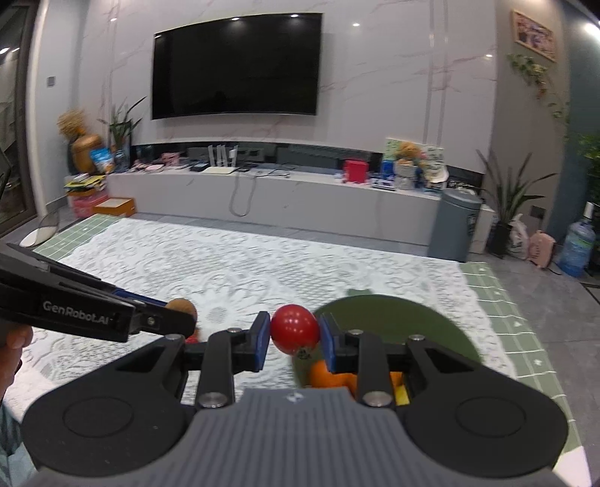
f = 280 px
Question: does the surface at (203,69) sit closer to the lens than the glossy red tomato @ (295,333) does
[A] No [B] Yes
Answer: [A] No

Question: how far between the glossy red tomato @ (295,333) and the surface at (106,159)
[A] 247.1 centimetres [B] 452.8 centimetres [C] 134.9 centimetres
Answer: [A] 247.1 centimetres

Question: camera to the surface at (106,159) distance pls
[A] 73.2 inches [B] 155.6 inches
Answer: [A] 73.2 inches

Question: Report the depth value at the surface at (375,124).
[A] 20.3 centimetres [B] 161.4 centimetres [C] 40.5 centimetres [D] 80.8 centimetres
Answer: [B] 161.4 centimetres

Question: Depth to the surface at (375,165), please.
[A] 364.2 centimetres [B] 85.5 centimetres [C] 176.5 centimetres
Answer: [C] 176.5 centimetres

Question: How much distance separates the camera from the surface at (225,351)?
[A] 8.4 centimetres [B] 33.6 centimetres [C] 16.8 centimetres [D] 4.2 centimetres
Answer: [A] 8.4 centimetres

